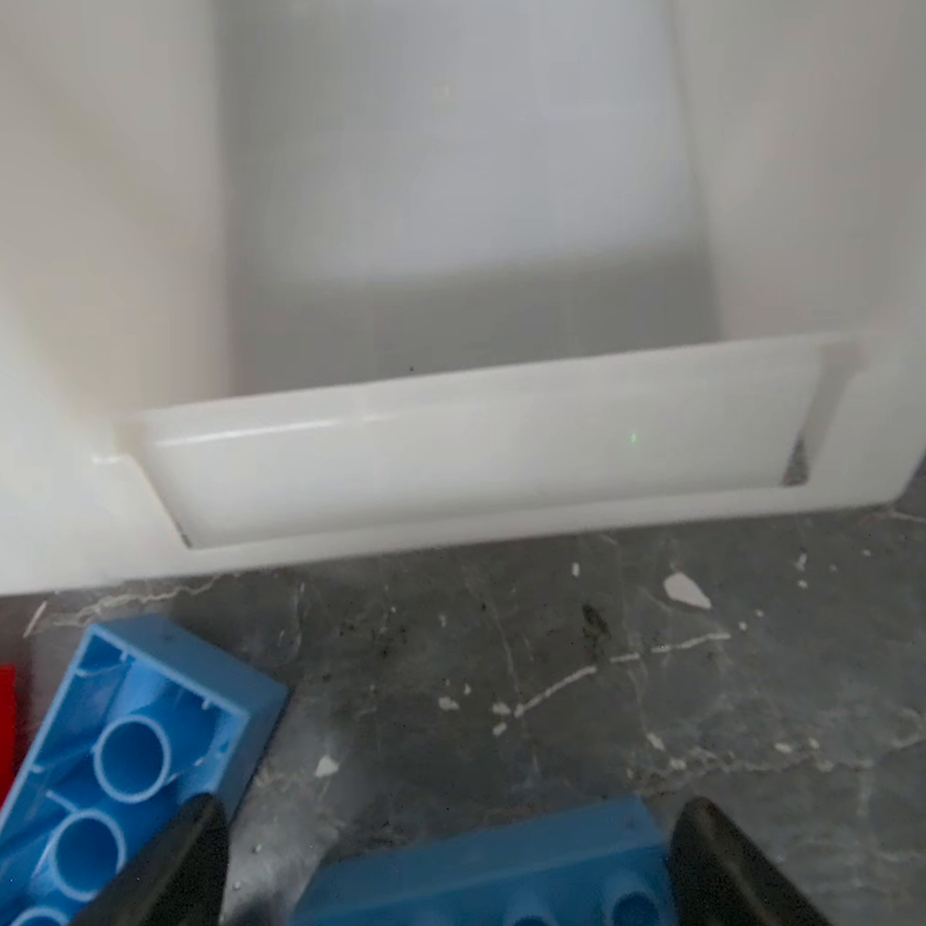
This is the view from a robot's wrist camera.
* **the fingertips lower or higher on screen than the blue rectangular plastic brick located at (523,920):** Higher.
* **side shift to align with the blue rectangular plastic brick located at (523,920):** Right 1.1 centimeters.
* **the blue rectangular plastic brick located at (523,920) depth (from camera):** 8.9 centimeters.
